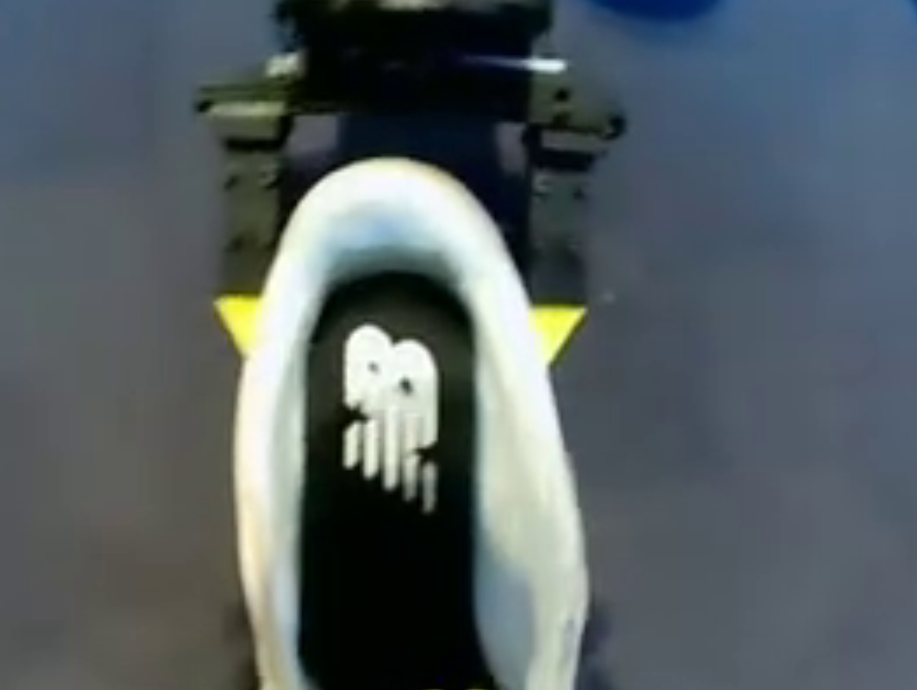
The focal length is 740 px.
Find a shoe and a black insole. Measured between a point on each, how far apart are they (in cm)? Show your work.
Shoe: pixel (407, 509), depth ≈ 23.8 cm
Black insole: pixel (390, 639), depth ≈ 23.2 cm
Offset in the image plane ≈ 4.3 cm
Depth offset = 23.8 − 23.2 = 0.6 cm
Total distance = √(offset in the image plane² + depth offset²) = √(4.3² + 0.6²) = 4.3 cm
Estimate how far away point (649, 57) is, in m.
0.326
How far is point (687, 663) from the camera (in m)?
0.269
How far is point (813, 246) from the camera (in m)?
0.311
